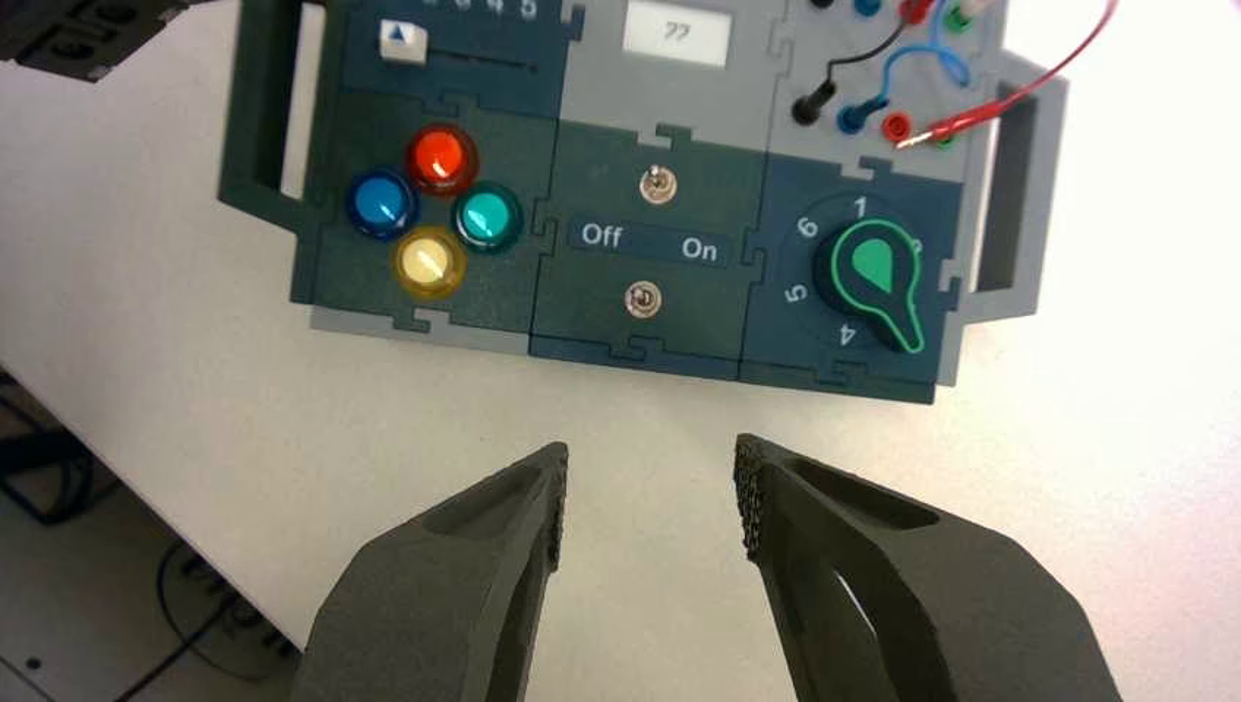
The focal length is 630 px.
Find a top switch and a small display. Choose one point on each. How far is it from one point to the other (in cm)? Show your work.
Top switch: pixel (403, 37), depth ≈ 27.1 cm
Small display: pixel (678, 32), depth ≈ 29.0 cm
Gap in the image plane ≈ 12.3 cm
Depth gap = 29.0 − 27.1 = 1.9 cm
Distance = √(gap in the image plane² + depth gap²) = √(12.3² + 1.9²) = 12.4 cm
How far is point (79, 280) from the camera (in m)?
0.33
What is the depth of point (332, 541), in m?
0.34
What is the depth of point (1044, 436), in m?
0.36
